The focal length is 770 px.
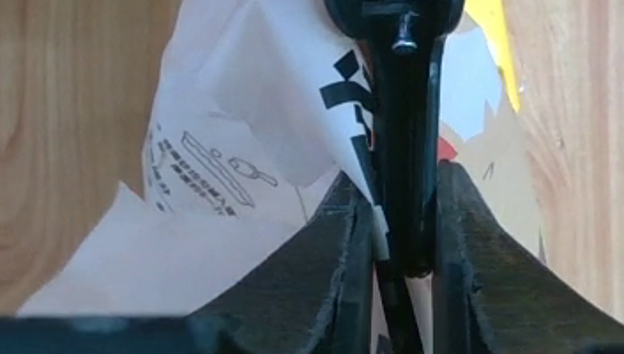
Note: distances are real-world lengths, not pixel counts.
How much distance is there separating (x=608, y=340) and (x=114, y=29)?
10.13 inches

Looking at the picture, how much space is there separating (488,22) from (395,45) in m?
0.16

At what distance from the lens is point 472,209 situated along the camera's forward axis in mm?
116

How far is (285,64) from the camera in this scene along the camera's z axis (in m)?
0.14

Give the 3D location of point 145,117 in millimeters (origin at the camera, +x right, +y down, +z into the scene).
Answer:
(-61, -23, 295)

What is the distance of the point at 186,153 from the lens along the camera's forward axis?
16.6 cm

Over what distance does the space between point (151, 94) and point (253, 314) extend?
22.6 centimetres

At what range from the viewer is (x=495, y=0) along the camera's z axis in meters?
0.27

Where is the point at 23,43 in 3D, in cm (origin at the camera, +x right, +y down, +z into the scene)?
(-10.6, -5.0, 29.4)

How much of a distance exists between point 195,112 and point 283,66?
29 millimetres

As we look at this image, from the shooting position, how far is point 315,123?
0.14 m

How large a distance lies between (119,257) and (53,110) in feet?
0.45

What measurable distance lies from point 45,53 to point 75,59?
11 mm

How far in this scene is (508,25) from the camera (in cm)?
30.5

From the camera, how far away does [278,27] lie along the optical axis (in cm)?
14.1

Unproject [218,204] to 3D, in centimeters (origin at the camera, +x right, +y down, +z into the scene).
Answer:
(-1.9, 0.5, 16.6)

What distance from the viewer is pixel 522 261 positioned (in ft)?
0.31

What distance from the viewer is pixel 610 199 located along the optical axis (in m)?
0.30
